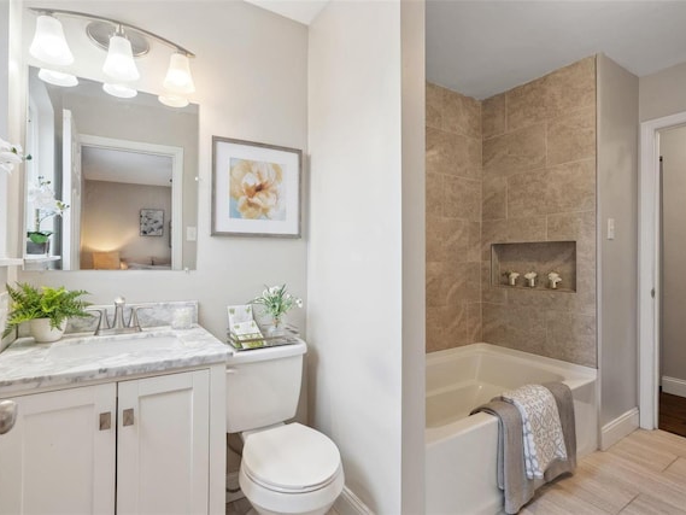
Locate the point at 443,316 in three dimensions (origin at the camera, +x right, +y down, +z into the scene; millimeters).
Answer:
(768, 457, 2858)

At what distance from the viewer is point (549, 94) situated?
8.67ft

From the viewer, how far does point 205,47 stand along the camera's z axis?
1809 mm

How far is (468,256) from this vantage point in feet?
9.90

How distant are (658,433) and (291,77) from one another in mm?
3365

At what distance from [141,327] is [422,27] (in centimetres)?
174

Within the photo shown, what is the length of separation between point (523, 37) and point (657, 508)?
259cm

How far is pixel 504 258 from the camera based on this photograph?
9.94ft

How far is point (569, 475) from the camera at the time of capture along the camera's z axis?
2095 mm

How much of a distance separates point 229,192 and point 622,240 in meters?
2.60

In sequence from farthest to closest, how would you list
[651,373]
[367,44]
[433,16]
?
[651,373] → [433,16] → [367,44]

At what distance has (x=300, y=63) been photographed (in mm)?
2092

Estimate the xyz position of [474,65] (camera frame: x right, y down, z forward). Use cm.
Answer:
(89, -130, 252)

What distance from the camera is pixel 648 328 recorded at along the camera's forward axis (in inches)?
104

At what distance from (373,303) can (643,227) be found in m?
2.30

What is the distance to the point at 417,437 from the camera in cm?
145

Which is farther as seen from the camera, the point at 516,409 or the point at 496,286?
the point at 496,286

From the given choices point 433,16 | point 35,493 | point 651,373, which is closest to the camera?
point 35,493

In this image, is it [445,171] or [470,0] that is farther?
[445,171]

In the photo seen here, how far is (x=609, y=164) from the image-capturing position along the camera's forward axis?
245 cm

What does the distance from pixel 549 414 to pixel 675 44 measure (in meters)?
2.35

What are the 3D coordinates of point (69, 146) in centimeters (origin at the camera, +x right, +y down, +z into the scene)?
(-118, -48, 153)
